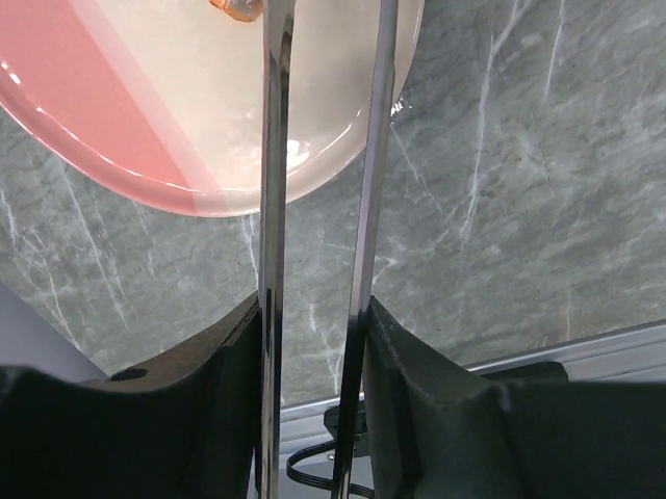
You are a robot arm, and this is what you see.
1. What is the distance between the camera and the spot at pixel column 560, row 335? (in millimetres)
296 mm
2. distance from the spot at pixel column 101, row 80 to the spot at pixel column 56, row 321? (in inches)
7.9 in
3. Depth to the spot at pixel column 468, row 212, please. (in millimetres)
240 mm
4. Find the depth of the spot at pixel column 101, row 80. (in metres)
0.195 m
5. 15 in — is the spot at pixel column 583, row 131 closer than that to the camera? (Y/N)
Y
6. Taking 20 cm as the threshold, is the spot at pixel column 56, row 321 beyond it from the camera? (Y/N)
Y
